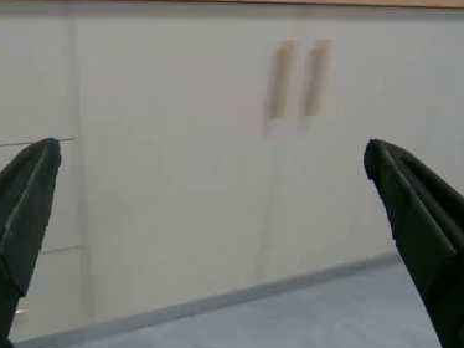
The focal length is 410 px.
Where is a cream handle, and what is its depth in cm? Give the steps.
Pixel: (315, 86)
Opposite edges: (310, 116), (322, 40)
Size in the image = √((322 − 310)² + (116 − 40)²) = 77 px
True size ≈ 16.7 cm
Depth = focal length × true size / size in the image = 410 × 16.7 / 77 = 88.9 cm
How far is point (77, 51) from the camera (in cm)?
66.9
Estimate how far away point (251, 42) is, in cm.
77.7
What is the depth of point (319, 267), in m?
1.214
